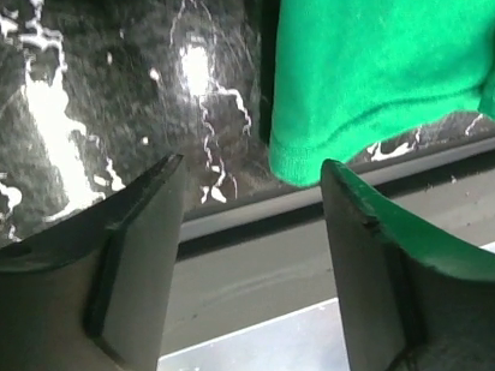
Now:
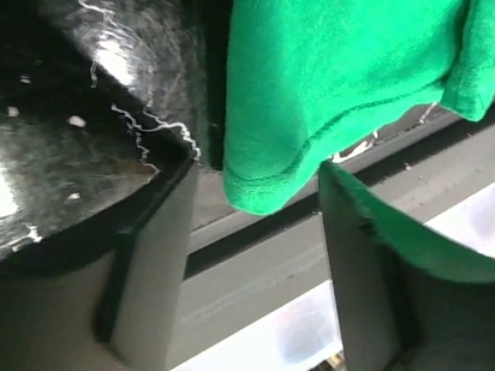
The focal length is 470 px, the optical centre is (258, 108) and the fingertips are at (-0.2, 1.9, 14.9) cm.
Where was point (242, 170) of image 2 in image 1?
[283, 138]
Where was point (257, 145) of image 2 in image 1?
[296, 115]
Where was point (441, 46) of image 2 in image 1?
[478, 54]
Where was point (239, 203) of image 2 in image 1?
[280, 171]
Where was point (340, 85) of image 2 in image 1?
[379, 78]
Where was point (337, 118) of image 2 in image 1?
[375, 109]
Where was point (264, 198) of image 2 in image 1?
[302, 169]
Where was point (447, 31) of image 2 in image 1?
[485, 41]
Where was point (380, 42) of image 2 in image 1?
[417, 43]
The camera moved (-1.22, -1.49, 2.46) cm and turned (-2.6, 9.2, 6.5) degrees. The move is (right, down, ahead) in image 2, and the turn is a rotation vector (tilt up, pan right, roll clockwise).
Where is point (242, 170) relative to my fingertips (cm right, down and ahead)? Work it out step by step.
Same point in image 1: (283, 138)
Lens distortion: small
With the camera's turn undone = (283, 138) rotated by (2.6, -9.2, -6.5) degrees = (210, 118)
Parallax in y = 118 − 170 = -52 px
Pixels from centre = 118 − 108 = 10 px
Depth = (focal length × move down − pixels from centre × move ahead) / parallax = (470 × (-1.49) − 10 × 2.46) / (-52) = (-700.3 − 24.6) / (-52) = -724.9 / (-52) = 13.9 cm
Right of the camera = (x − centre x) × depth / focal length = (242 − 258) × 13.9 / 470 = -0.5 cm
Down from the camera = (y − centre y) × depth / focal length = (170 − 108) × 13.9 / 470 = 1.8 cm
Offset = (right, down, depth) − fingertips = (-0.5, 1.8, 13.9) − (-0.2, 1.9, 14.9) = (-0.3, -0.1, -1.0) cm
Would the fingertips close on that exact spot? yes
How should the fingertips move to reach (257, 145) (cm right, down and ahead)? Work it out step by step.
Same point in image 1: (296, 115)
Lens distortion: small
With the camera's turn undone = (296, 115) rotated by (2.6, -9.2, -6.5) degrees = (220, 94)
Parallax in y = 94 − 145 = -51 px
Pixels from centre = 94 − 108 = -14 px
Depth = (focal length × move down − pixels from centre × move ahead) / parallax = (470 × (-1.49) − (-14) × 2.46) / (-51) = (-700.3 − (-34.44)) / (-51) = -665.86 / (-51) = 13.1 cm
Right of the camera = (x − centre x) × depth / focal length = (257 − 258) × 13.1 / 470 = 0.0 cm
Down from the camera = (y − centre y) × depth / focal length = (145 − 108) × 13.1 / 470 = 1.0 cm
Offset = (right, down, depth) − fingertips = (0.0, 1.0, 13.1) − (-0.2, 1.9, 14.9) = (0.2, -0.9, -1.8) cm
Would the fingertips close on that exact spot? no
